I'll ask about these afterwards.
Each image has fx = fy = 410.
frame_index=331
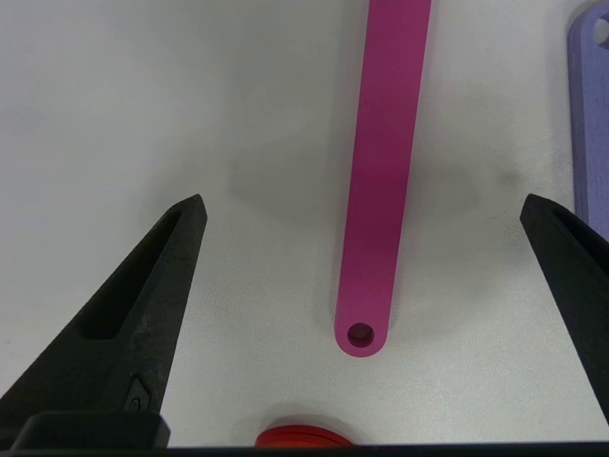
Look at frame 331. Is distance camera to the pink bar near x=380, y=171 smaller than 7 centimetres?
Nope.
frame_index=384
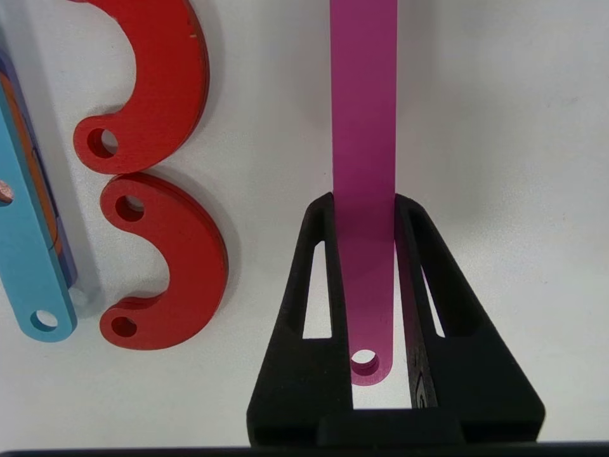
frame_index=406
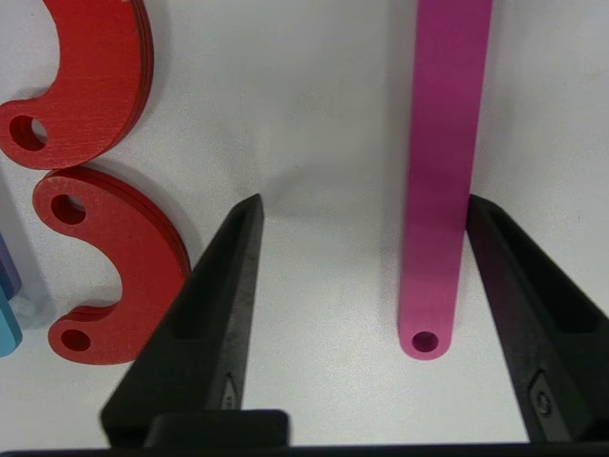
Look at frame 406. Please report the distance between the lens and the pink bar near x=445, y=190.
~11.5 centimetres.
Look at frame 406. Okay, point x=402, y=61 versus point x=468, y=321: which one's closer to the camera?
Point x=402, y=61.
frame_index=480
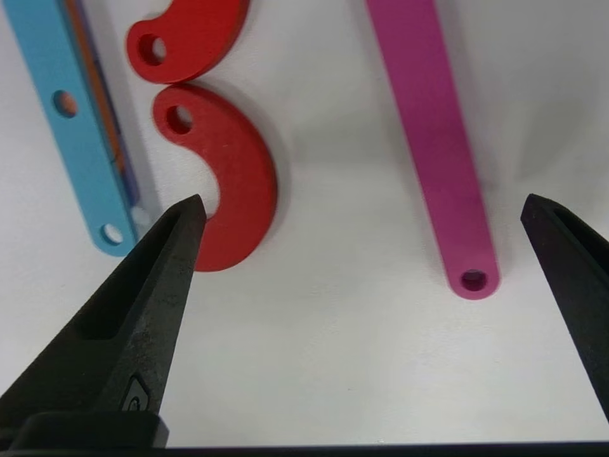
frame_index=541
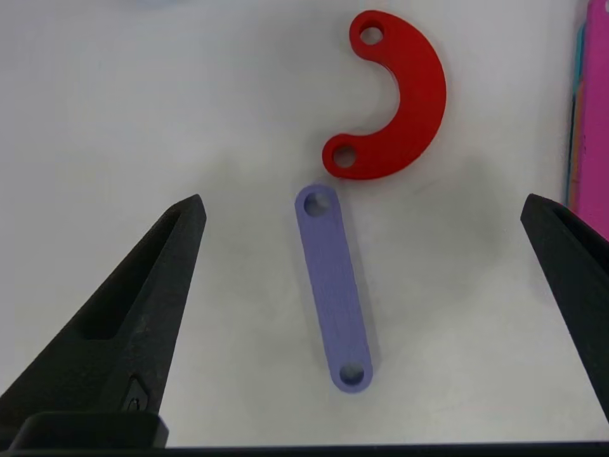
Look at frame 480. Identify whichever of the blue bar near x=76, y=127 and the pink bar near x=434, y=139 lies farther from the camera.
The blue bar.
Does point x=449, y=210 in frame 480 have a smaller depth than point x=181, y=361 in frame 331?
Yep.
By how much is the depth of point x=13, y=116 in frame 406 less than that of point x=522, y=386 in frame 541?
5.1 centimetres.
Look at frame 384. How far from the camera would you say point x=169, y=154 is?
~13.7 centimetres.
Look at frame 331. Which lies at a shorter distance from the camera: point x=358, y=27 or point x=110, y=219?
Point x=358, y=27.
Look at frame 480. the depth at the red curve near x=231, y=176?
~14.5 centimetres.
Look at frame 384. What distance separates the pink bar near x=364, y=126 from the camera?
~10.9 centimetres.
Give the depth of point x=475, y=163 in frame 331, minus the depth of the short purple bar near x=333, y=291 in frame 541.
-3.8 centimetres.
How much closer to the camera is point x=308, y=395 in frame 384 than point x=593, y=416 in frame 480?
8.6 centimetres.
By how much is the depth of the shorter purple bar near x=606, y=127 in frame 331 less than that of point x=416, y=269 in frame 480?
3.2 centimetres.
